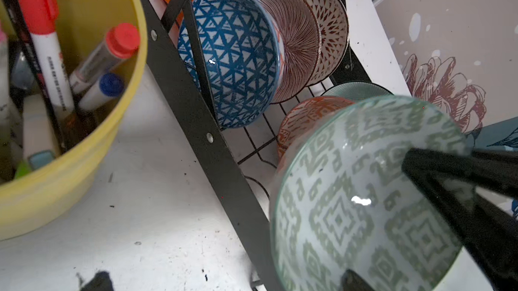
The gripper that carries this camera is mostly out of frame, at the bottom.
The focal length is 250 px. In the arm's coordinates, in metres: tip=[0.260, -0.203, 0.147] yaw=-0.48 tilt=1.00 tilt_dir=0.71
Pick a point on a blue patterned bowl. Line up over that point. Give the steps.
Blue patterned bowl: at (237, 32)
Going straight down, the gripper lands at: (136, 272)
Error right in the image: about 0.056 m
Error up in the image: about 0.206 m
Image right, in the arm's axes = (cos(yaw), sin(yaw)) = (cos(-0.48), sin(-0.48)) = (0.887, -0.462)
Image up, in the arm's axes = (-sin(yaw), cos(yaw)) = (0.462, 0.887)
Move = error right * image right + error up * image up = 0.056 * (0.887, -0.462) + 0.206 * (0.462, 0.887) = (0.145, 0.157) m
New position = tip + move = (0.260, -0.203) + (0.145, 0.157) = (0.405, -0.046) m
Length of the move = sqrt(0.145^2 + 0.157^2) = 0.214 m
Lined up already (within 0.02 m)? 0.214 >= 0.02, so no
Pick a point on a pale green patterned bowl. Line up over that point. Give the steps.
Pale green patterned bowl: at (352, 216)
Going straight down, the gripper lands at: (136, 272)
Error right in the image: about 0.114 m
Error up in the image: about 0.033 m
Image right, in the arm's axes = (cos(yaw), sin(yaw)) = (cos(-0.48), sin(-0.48)) = (0.887, -0.462)
Image up, in the arm's axes = (-sin(yaw), cos(yaw)) = (0.462, 0.887)
Move = error right * image right + error up * image up = 0.114 * (0.887, -0.462) + 0.033 * (0.462, 0.887) = (0.116, -0.023) m
New position = tip + move = (0.260, -0.203) + (0.116, -0.023) = (0.376, -0.226) m
Length of the move = sqrt(0.116^2 + (-0.023)^2) = 0.118 m
Lined up already (within 0.02 m)? 0.118 >= 0.02, so no
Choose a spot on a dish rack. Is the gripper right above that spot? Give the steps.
Dish rack: at (237, 171)
Going straight down, the gripper lands at: (136, 272)
Error right in the image: about 0.050 m
Error up in the image: about 0.066 m
Image right, in the arm's axes = (cos(yaw), sin(yaw)) = (cos(-0.48), sin(-0.48)) = (0.887, -0.462)
Image up, in the arm's axes = (-sin(yaw), cos(yaw)) = (0.462, 0.887)
Move = error right * image right + error up * image up = 0.050 * (0.887, -0.462) + 0.066 * (0.462, 0.887) = (0.075, 0.035) m
New position = tip + move = (0.260, -0.203) + (0.075, 0.035) = (0.335, -0.168) m
Length of the move = sqrt(0.075^2 + 0.035^2) = 0.083 m
Lined up (within 0.02 m)? 0.083 >= 0.02, so no
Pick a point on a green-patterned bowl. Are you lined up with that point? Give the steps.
Green-patterned bowl: at (355, 92)
Going straight down, the gripper lands at: (136, 272)
Error right in the image: about 0.210 m
Error up in the image: about 0.179 m
Image right, in the arm's axes = (cos(yaw), sin(yaw)) = (cos(-0.48), sin(-0.48)) = (0.887, -0.462)
Image up, in the arm's axes = (-sin(yaw), cos(yaw)) = (0.462, 0.887)
Move = error right * image right + error up * image up = 0.210 * (0.887, -0.462) + 0.179 * (0.462, 0.887) = (0.269, 0.062) m
New position = tip + move = (0.260, -0.203) + (0.269, 0.062) = (0.529, -0.141) m
Length of the move = sqrt(0.269^2 + 0.062^2) = 0.276 m
Lined up (within 0.02 m)? 0.276 >= 0.02, so no
